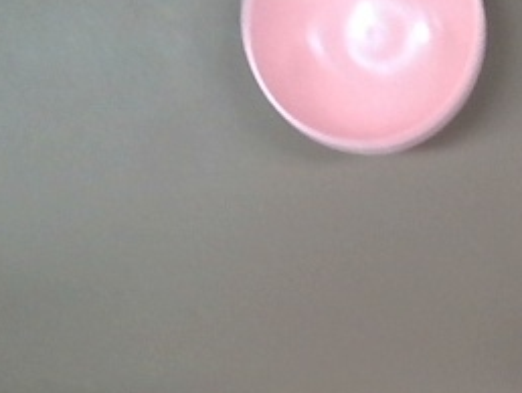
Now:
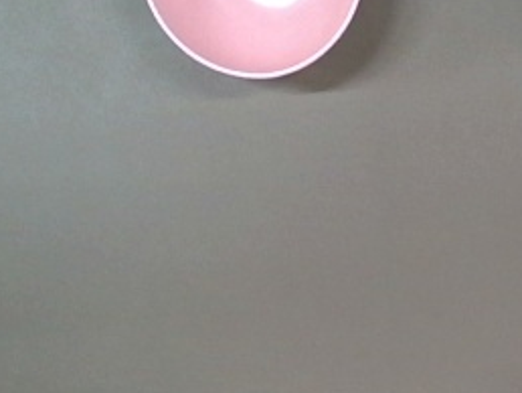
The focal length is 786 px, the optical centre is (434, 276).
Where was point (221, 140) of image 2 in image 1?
[328, 208]
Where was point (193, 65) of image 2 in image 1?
[296, 132]
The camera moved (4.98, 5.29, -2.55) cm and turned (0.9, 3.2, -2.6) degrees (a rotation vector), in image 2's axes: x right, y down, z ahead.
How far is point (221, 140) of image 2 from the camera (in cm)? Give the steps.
Same point in image 1: (328, 208)
Lens distortion: small
Without the rotation = (328, 208) rotated by (-0.9, -3.2, 2.6) degrees = (286, 214)
Parallax in y = 214 - 140 = 74 px
Pixels from centre = 214 - 276 = -62 px
Depth = (focal length × move down - pixels from centre × move ahead) / parallax = (786 × 5.29 - (-62) × (-2.55)) / 74 = (4157.94 - 158.1) / 74 = 3999.84 / 74 = 54.1 cm
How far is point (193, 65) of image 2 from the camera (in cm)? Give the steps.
Same point in image 1: (296, 132)
Lens distortion: small
Without the rotation = (296, 132) rotated by (-0.9, -3.2, 2.6) degrees = (257, 136)
Parallax in y = 136 - 65 = 71 px
Pixels from centre = 136 - 276 = -140 px
Depth = (focal length × move down - pixels from centre × move ahead) / parallax = (786 × 5.29 - (-140) × (-2.55)) / 71 = (4157.94 - 357) / 71 = 3800.94 / 71 = 53.5 cm
